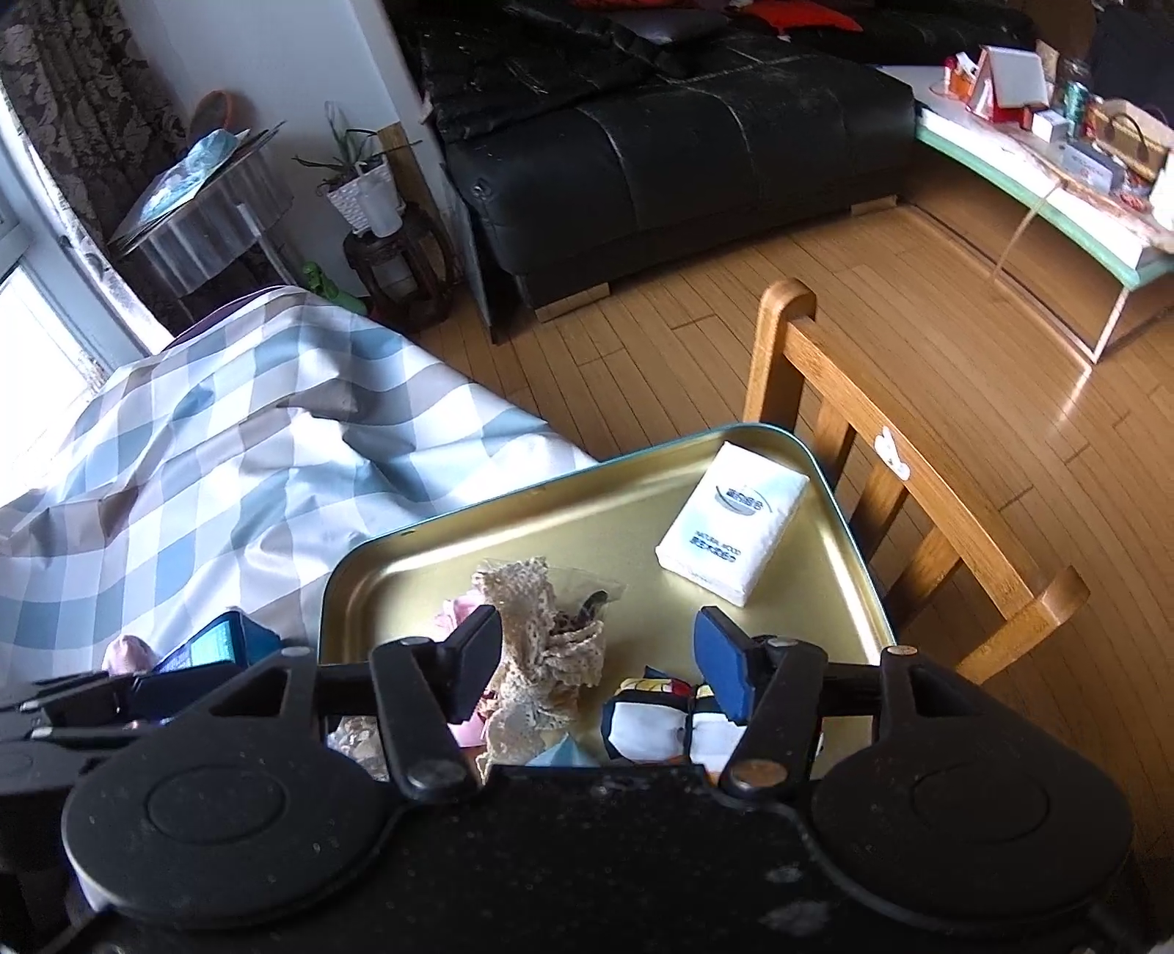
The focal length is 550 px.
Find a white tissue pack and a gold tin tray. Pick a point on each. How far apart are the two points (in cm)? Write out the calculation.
White tissue pack: at (719, 541), depth: about 26.4 cm
Gold tin tray: at (601, 518), depth: about 32.0 cm
Offset in the image plane: about 5.9 cm
Depth offset = 32.0 - 26.4 = 5.6 cm
Total distance = sqrt(offset in the image plane^2 + depth offset^2) = sqrt(5.9^2 + 5.6^2) = 8.1 cm
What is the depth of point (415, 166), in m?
0.977
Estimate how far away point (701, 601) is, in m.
0.282
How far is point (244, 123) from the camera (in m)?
0.749
